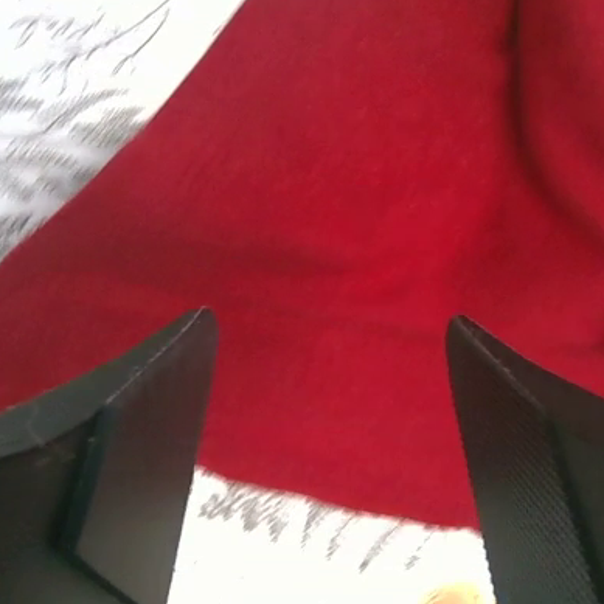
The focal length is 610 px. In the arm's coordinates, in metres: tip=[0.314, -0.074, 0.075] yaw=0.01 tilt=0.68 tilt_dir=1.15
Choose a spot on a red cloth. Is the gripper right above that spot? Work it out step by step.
Red cloth: at (534, 106)
Going straight down, the gripper lands at: (277, 270)
Offset right in the picture ~ 0.085 m
Offset up in the picture ~ 0.051 m
Picture right, in the arm's axes = (cos(yaw), sin(yaw)) = (cos(0.01), sin(0.01)) = (1.000, 0.010)
Picture up, in the arm's axes = (-sin(yaw), cos(yaw)) = (-0.010, 1.000)
Move = offset right * picture right + offset up * picture up = 0.085 * (1.000, 0.010) + 0.051 * (-0.010, 1.000) = (0.084, 0.052) m
New position = tip + move = (0.314, -0.074) + (0.084, 0.052) = (0.398, -0.022) m
Distance to move = sqrt(0.084**2 + 0.052**2) = 0.099 m
Lined up (within 0.02 m)? 0.099 >= 0.02, so no
